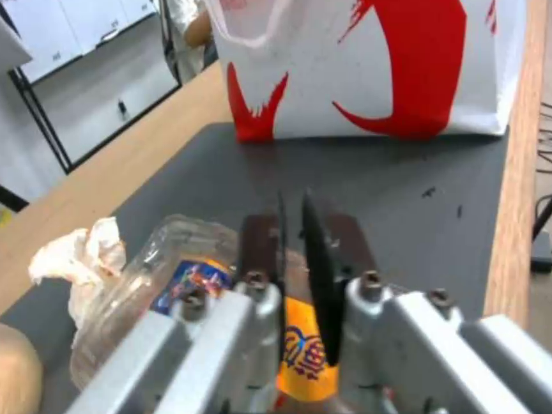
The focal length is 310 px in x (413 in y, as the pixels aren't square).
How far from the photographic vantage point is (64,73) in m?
2.470

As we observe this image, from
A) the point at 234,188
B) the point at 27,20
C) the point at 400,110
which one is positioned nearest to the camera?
the point at 400,110

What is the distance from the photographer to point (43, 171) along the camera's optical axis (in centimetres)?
239.9

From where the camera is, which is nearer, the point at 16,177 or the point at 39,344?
the point at 39,344

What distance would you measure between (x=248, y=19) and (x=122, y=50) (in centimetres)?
311.0

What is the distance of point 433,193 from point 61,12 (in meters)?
2.948

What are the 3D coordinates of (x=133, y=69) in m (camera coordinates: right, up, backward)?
(-1.379, 1.002, -2.955)

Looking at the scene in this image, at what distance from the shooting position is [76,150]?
102.45 inches

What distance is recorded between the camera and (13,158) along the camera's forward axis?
7.322 feet

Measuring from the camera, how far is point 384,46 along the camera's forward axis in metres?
0.236

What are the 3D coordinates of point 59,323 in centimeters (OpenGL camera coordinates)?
(-19.4, -7.8, -26.7)

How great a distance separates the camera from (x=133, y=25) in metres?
2.792

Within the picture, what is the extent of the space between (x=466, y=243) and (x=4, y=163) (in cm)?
292.3

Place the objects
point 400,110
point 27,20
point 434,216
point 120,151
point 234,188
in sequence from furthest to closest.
point 27,20 → point 120,151 → point 234,188 → point 400,110 → point 434,216

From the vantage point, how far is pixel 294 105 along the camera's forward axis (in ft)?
1.039

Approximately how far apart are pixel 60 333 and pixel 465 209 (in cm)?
33.1

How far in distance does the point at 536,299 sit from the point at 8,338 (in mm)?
1200

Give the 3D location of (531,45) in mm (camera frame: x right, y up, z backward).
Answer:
(286, 136, -356)

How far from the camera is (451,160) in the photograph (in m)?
0.262

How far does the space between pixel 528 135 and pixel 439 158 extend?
7.0 cm

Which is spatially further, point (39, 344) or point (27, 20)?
point (27, 20)

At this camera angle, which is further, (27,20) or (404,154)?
(27,20)

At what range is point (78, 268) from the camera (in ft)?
0.726
